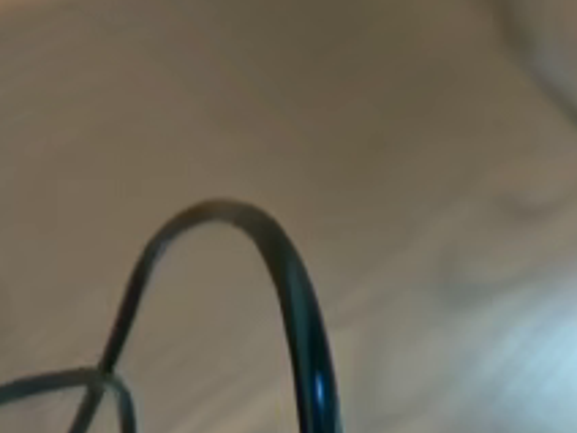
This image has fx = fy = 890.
**Question:** From this vantage point, how far off is the point at [387, 194]?
a) 438 millimeters
b) 268 millimeters
**Answer:** a

**Question:** Give the 3D distance separating the point at [529, 235] and the point at [126, 211].
a) 259 millimeters
b) 429 millimeters
c) 712 millimeters
d) 1180 millimeters
**Answer:** a

**Question:** The point at [559, 232] is how far from the point at [80, 311]?
a) 316 millimeters
b) 124 millimeters
c) 504 millimeters
d) 198 millimeters
**Answer:** a

**Question:** i need the depth for the point at [559, 232]
a) 525 millimeters
b) 156 millimeters
c) 350 millimeters
d) 234 millimeters
**Answer:** a

**Question:** From the camera, how far is the point at [80, 311]?
a) 479 millimeters
b) 317 millimeters
**Answer:** b

